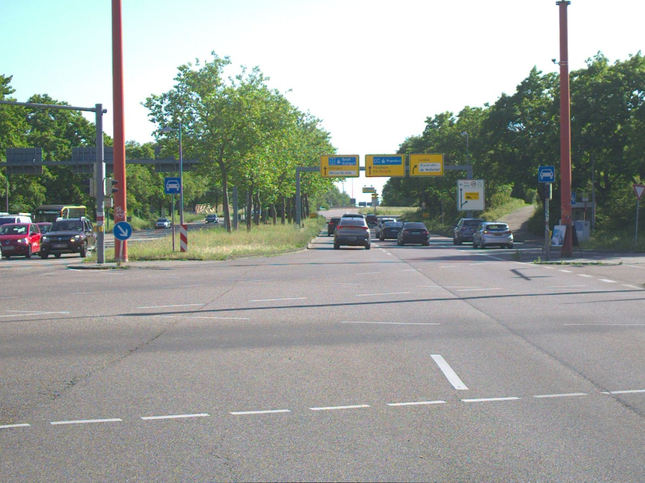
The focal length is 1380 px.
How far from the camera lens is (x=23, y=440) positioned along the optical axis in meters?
9.82

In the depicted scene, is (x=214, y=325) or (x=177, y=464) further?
(x=214, y=325)

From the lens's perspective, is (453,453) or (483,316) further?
(483,316)

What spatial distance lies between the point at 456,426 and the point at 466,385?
252 centimetres

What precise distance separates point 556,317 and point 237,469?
13154 mm

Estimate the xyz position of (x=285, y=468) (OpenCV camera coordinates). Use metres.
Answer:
(-0.24, 1.43, 8.76)

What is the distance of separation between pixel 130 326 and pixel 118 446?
10065 mm

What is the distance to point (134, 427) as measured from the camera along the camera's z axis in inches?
409

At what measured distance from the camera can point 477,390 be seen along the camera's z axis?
12628mm

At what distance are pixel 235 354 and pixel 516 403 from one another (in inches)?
181

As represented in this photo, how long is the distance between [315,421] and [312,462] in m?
1.90

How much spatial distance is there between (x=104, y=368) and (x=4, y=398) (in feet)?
7.53

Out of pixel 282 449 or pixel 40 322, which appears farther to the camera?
pixel 40 322

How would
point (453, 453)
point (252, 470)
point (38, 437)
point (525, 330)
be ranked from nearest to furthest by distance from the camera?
point (252, 470) → point (453, 453) → point (38, 437) → point (525, 330)

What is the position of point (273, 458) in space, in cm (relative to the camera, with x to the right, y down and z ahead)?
(-32, 143, 913)

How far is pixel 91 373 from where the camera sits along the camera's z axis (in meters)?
13.8

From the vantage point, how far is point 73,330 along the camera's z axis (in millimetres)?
18877

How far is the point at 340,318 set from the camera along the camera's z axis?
2110 cm

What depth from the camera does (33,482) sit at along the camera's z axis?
822cm

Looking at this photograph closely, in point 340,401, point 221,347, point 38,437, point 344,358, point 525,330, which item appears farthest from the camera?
point 525,330

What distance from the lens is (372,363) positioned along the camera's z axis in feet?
48.6

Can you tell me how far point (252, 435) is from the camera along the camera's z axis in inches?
399

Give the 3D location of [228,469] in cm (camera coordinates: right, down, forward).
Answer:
(-59, 143, 870)
